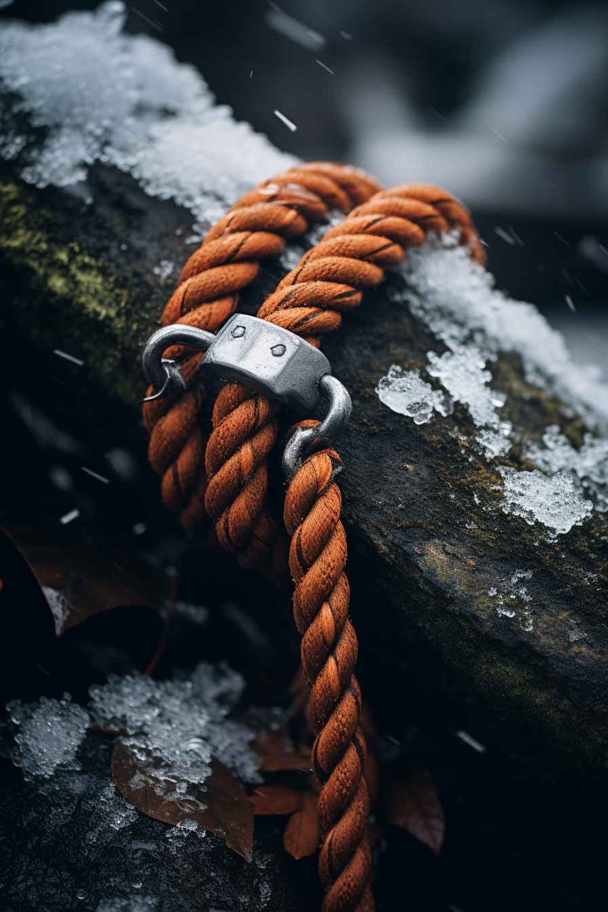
How far off is the metal hook at column 323, row 429 from whoever took this picture (inches)?
about 9 in
How much length does the metal clasp at column 259, row 372 have (inches)?
about 3 in
depth from camera for the brown dry leaf at column 212, row 801
Give it in inches.
about 9 in
